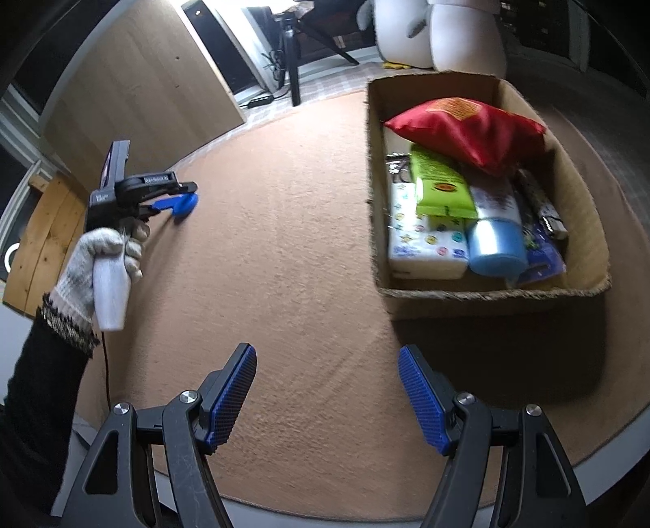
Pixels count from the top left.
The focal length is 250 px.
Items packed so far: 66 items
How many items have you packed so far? I have packed 66 items so far.
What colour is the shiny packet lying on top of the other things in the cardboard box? The shiny packet on top is red.
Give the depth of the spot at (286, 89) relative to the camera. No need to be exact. 41 centimetres
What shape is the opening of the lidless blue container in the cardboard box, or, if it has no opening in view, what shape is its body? Its body is roughly cylindrical.
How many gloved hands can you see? I can see one gloved hand.
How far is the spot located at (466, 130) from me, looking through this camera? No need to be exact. 13 centimetres
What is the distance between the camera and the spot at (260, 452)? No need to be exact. 17 centimetres
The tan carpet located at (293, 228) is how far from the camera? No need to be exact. 25 centimetres
